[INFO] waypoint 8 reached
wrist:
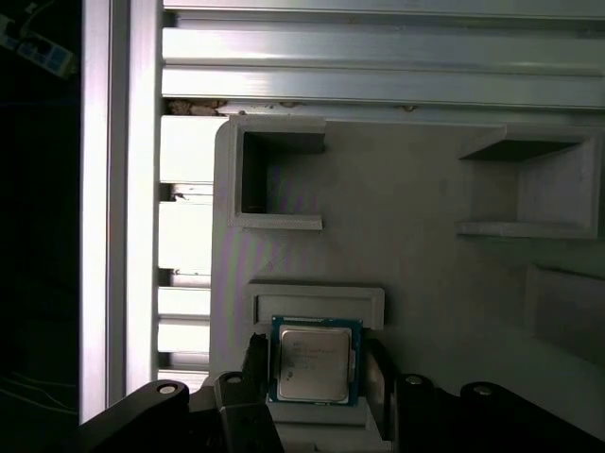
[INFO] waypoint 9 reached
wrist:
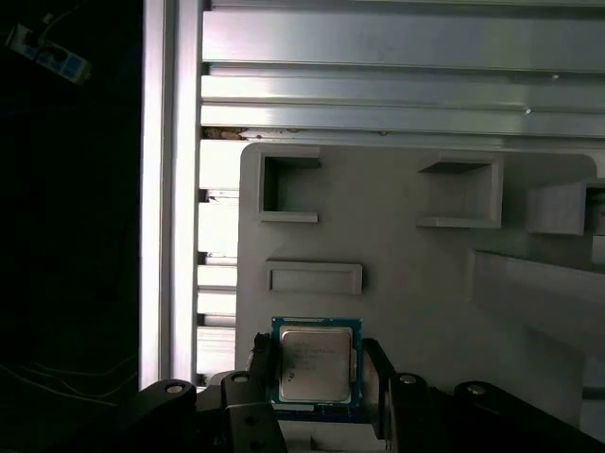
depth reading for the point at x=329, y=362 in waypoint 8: 155 millimeters.
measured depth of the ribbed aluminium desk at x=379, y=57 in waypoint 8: 171 millimeters.
